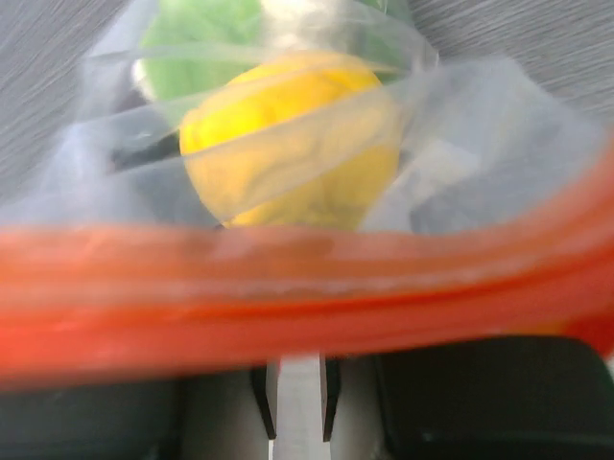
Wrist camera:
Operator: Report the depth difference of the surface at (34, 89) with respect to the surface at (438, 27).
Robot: Around 19.3 centimetres deeper.
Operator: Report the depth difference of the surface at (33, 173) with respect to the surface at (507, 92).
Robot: Around 23.2 centimetres deeper.
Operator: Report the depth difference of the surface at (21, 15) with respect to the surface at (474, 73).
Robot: Around 18.2 centimetres deeper.
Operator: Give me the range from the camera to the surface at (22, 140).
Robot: Its depth is about 41.1 centimetres.
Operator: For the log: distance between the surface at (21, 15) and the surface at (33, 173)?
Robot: That's roughly 15.7 centimetres.
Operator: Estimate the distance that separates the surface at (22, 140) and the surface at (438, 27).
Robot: approx 44.2 centimetres
